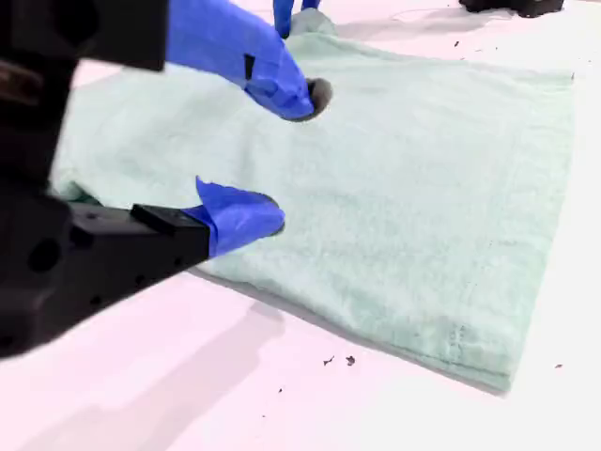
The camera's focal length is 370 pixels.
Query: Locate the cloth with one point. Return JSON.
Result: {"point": [422, 189]}
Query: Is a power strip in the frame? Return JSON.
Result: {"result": false}
